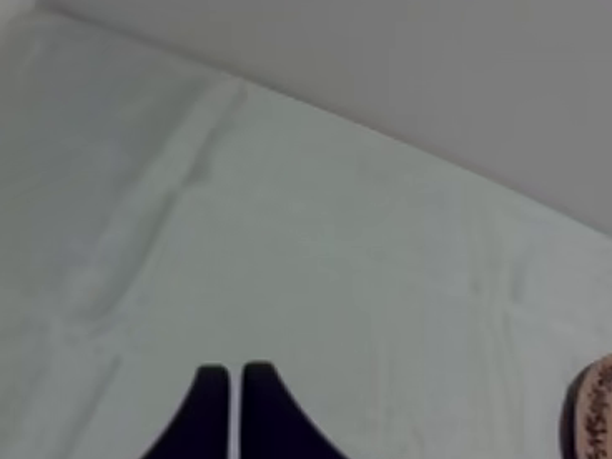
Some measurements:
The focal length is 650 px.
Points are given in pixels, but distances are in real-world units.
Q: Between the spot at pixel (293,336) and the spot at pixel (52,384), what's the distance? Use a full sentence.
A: The distance of the spot at pixel (293,336) from the spot at pixel (52,384) is about 14.7 centimeters.
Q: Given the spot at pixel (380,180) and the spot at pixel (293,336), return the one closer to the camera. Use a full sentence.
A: Between the spot at pixel (380,180) and the spot at pixel (293,336), the one more in the foreground is the spot at pixel (293,336).
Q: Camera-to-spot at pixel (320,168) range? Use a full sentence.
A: Judging by eye, the spot at pixel (320,168) is 54.7 centimeters from the camera.
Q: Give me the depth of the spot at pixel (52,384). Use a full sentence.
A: The spot at pixel (52,384) is at a depth of 30.4 centimeters.
